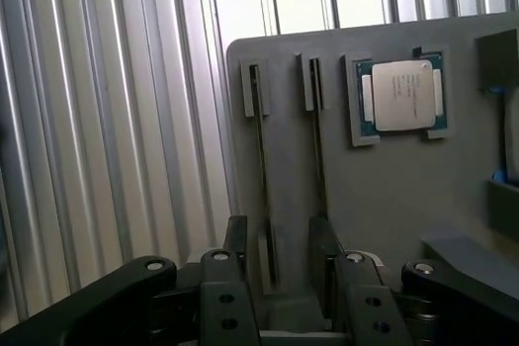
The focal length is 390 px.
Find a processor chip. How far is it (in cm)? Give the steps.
Position in the image: (402, 86)
Endpoints: (402, 61), (405, 129)
Size in the image = sqrt((405 - 402)^2 + (129 - 61)^2) = 68 px
Actual size ≈ 4.2 cm
Depth = focal length * actual size / size in the image = 390 * 4.2 / 68 = 24.1 cm
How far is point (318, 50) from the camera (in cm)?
25.2
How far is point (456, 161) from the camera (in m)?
0.253
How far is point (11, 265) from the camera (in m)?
0.272
